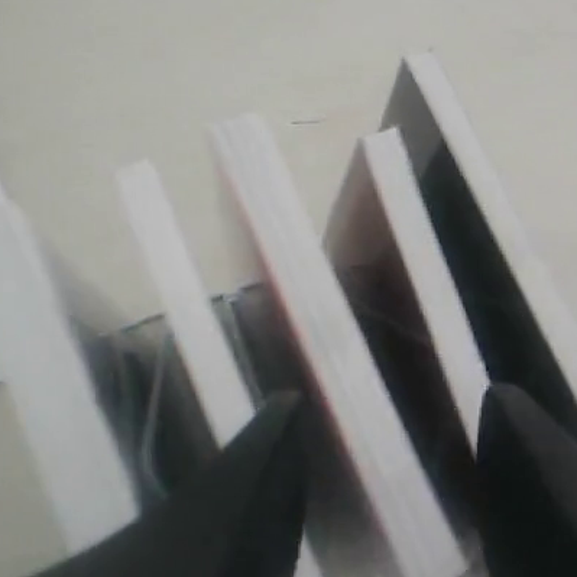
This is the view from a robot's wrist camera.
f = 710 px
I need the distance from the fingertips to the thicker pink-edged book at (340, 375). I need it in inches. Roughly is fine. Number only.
3
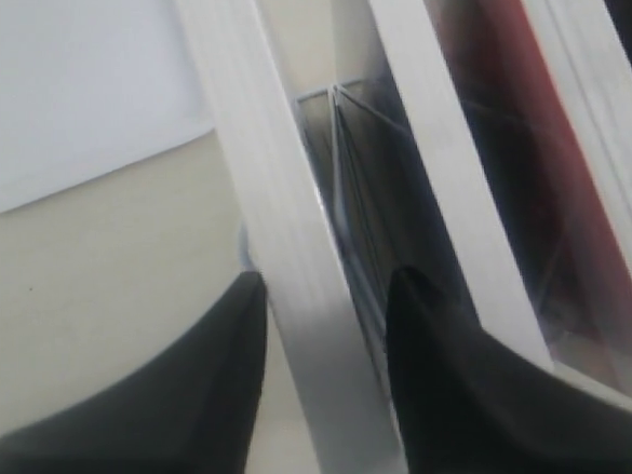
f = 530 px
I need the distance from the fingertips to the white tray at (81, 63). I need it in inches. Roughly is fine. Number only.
12
